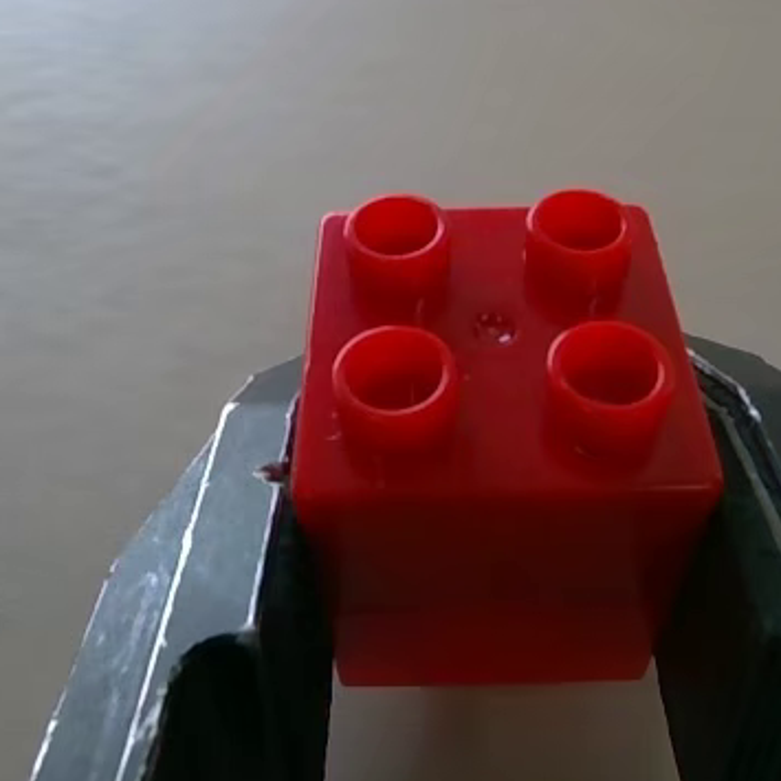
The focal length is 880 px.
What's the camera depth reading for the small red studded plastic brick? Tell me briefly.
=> 7 cm, roughly.
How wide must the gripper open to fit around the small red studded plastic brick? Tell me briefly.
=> About 3 cm, judging by the image.
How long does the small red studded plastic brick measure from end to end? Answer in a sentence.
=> My estimate is 4 cm.
